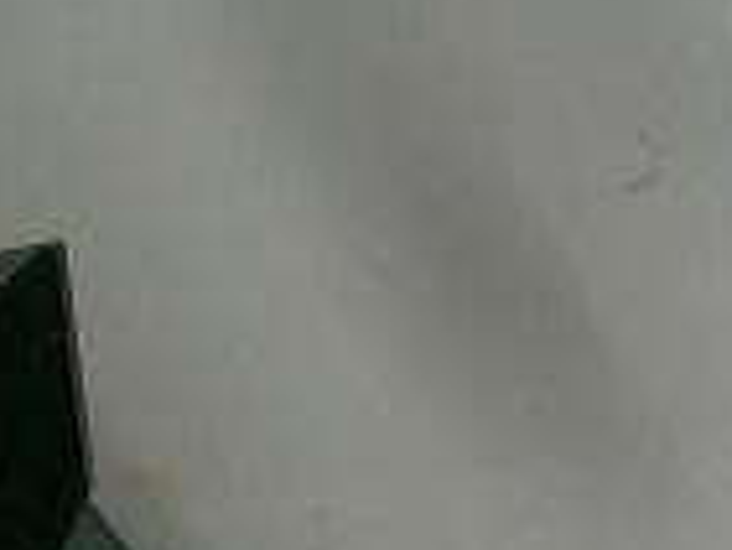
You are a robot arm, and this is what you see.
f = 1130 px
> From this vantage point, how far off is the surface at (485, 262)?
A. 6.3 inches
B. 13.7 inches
A
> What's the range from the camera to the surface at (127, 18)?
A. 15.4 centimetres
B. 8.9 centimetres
A
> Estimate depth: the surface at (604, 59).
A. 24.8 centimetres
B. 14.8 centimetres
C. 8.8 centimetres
B
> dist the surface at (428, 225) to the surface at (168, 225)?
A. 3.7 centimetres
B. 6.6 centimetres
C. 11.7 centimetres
A
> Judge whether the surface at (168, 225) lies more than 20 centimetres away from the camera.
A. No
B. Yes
A
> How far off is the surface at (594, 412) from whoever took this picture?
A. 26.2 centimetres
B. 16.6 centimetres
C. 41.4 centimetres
B
